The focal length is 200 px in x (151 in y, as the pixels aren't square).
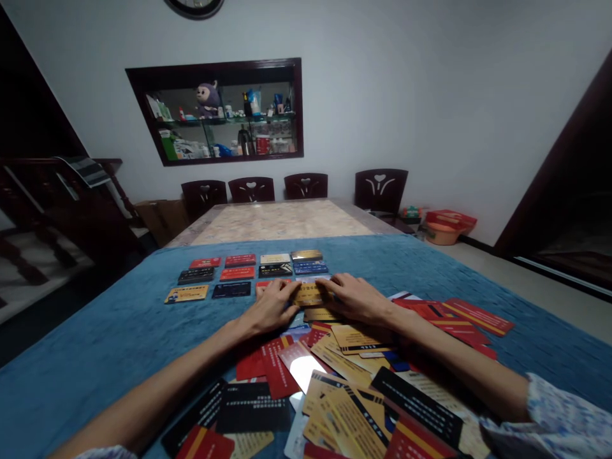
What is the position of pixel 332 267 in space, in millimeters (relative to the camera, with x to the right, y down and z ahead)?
(66, 136, 554)

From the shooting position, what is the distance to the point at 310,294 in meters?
0.408

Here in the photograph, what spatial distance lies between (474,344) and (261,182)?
182.9cm

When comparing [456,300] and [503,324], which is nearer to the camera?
[503,324]

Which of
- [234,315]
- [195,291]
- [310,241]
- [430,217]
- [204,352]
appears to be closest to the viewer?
[204,352]

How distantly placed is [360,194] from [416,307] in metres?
1.691

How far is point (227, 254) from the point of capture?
24.63 inches

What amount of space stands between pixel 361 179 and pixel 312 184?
45.3cm

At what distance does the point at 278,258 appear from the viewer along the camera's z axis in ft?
1.942

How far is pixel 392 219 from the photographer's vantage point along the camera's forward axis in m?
2.024

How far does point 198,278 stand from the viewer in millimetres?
484

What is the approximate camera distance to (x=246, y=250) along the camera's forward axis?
650 millimetres

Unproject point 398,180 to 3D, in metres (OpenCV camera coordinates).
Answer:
(0.767, -0.560, 1.862)

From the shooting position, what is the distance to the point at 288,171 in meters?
1.835

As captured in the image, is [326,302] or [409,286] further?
[409,286]

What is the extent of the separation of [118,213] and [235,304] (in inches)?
77.39

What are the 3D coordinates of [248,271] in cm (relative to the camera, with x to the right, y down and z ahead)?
(-15.8, 15.2, 52.1)

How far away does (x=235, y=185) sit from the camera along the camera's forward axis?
1798 millimetres

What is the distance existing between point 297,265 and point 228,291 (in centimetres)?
19.7

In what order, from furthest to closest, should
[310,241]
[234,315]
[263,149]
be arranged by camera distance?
1. [263,149]
2. [310,241]
3. [234,315]

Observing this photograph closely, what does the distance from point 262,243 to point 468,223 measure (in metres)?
2.264

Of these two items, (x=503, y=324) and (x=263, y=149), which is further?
(x=263, y=149)

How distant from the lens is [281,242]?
71.9cm
